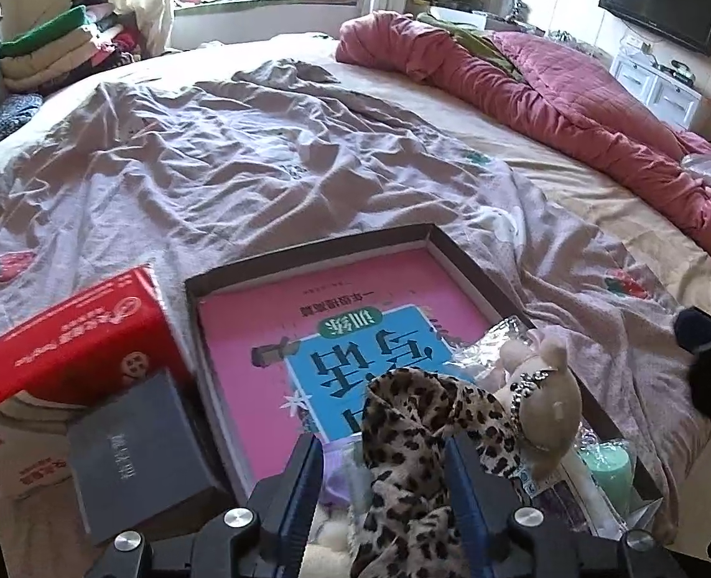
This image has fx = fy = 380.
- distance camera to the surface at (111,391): 172 mm
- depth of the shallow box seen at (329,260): 319 mm
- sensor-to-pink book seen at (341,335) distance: 276 mm
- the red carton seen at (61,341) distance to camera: 165 mm
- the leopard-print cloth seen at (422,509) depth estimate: 103 mm
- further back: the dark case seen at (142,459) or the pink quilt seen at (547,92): the pink quilt
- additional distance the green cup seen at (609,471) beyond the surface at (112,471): 24 mm
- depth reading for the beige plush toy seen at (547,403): 133 mm
